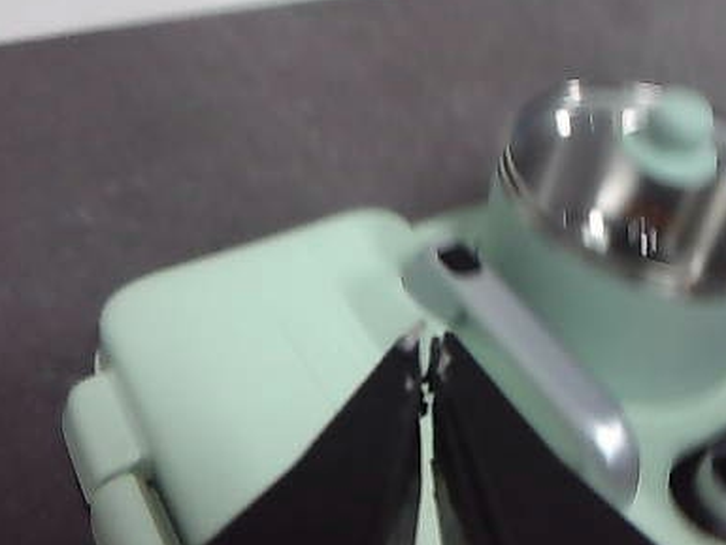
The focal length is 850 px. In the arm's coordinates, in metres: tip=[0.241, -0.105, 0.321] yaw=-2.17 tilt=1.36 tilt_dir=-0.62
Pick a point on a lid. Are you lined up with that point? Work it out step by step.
Lid: at (598, 185)
Where the gripper would land, going straight down: below the image
Offset right in the image ≈ 0.114 m
Offset up in the image ≈ 0.312 m
Image right, in the arm's axes = (cos(yaw), sin(yaw)) = (cos(-2.17), sin(-2.17)) = (-0.564, -0.826)
Image up, in the arm's axes = (-sin(yaw), cos(yaw)) = (0.826, -0.564)
Move = offset right * image right + offset up * image up = 0.114 * (-0.564, -0.826) + 0.312 * (0.826, -0.564) = (0.193, -0.270) m
Goal = tip + move = (0.241, -0.105) + (0.193, -0.270) = (0.434, -0.375) m
Length of the move = sqrt(0.193^2 + (-0.270)^2) = 0.332 m
Lined up (within 0.02 m)? 0.332 >= 0.02, so no
